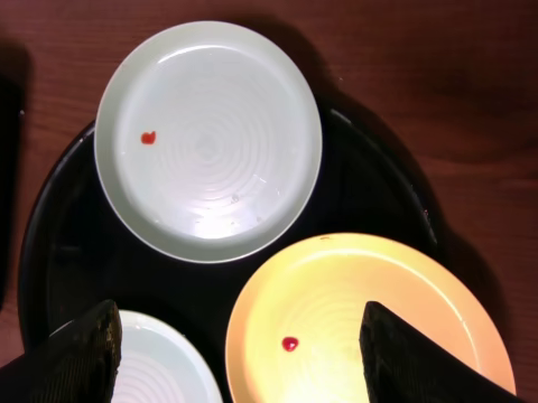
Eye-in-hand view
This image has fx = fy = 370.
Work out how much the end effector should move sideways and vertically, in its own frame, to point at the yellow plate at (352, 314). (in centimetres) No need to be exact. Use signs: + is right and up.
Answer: (+9, -12)
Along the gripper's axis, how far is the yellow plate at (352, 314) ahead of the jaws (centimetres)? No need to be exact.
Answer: 14
